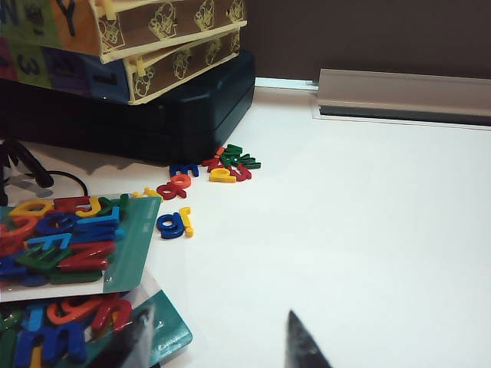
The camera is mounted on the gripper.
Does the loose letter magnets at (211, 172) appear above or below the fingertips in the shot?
Above.
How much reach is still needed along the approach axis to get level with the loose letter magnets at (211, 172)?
Around 30.8 cm.
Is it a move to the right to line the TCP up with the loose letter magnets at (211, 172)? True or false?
False.
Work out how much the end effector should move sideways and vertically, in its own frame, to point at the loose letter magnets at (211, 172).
Left: 4.3 cm, then down: 11.1 cm.
